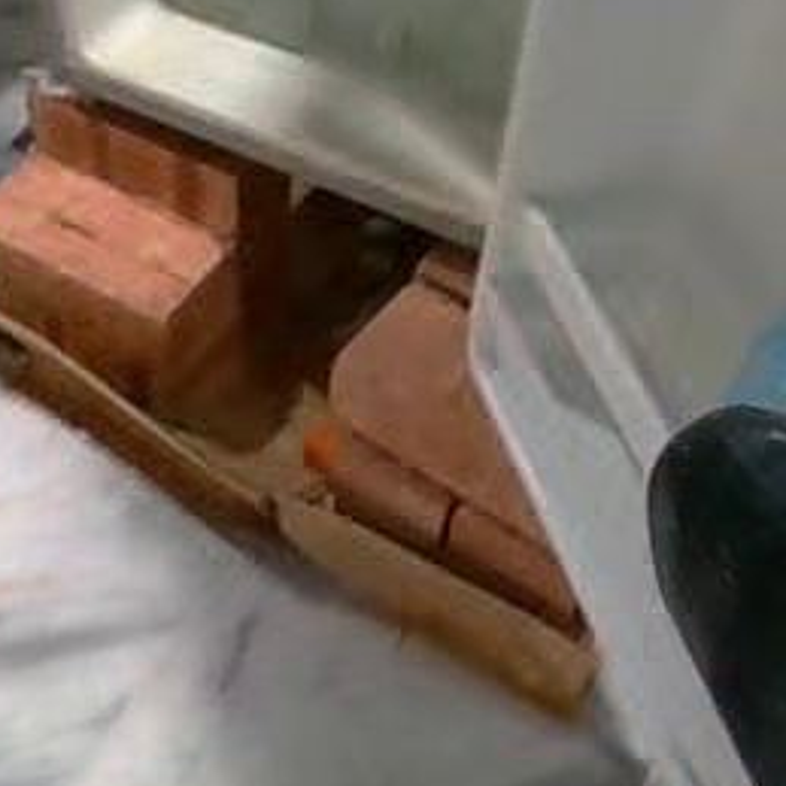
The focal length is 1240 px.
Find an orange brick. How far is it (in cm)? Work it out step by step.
Position in the image: (80, 259)
Endpoints: (53, 342), (146, 204)
Apparent size = √((146 - 53)² + (342 - 204)²) = 166 px
Real size ≈ 13.2 cm
Distance = focal length × real size / apparent size = 1240 × 13.2 / 166 = 98.6 cm
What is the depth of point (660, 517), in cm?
10.0
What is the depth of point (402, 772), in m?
0.812
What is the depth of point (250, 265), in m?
0.958
